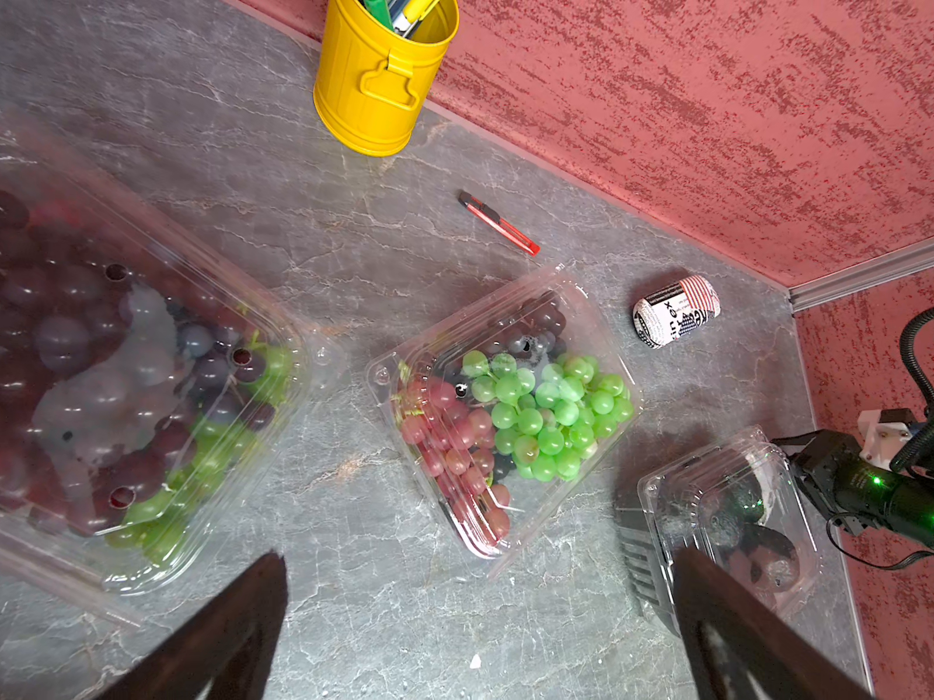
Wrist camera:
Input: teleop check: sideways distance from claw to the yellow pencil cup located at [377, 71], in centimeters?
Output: About 7.5 centimeters to the left.
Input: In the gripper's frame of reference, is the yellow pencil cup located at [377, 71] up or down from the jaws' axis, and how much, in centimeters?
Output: The gripper should go 12.7 centimeters up.
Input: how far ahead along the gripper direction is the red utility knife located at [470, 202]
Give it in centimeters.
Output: 35.5 centimeters along the approach axis.
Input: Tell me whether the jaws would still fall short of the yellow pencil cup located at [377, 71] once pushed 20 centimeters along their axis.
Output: Yes.
